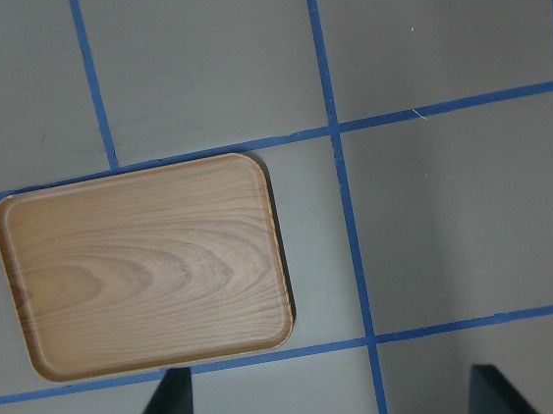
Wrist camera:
i need the depth for the tray seen at <147, 262>
Answer in inches. Answer in JSON.
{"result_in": 20.4}
What's the depth of the surface at <91, 125> in this frame, in inches? Answer in JSON.
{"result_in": 19.9}
What's the straight distance from the surface at <536, 210> over to the tray seen at <147, 262>, in inches? Answer in JSON.
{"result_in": 17.0}
How far is the surface at <372, 259> from me, looking through this camera, in inches? Answer in JSON.
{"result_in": 19.7}
Along the viewing direction, how far away is the surface at <536, 210>, in inches? Answer in JSON.
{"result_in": 18.9}
Looking at this photo, what's the depth of the surface at <153, 195>, in inches? Answer in JSON.
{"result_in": 20.0}
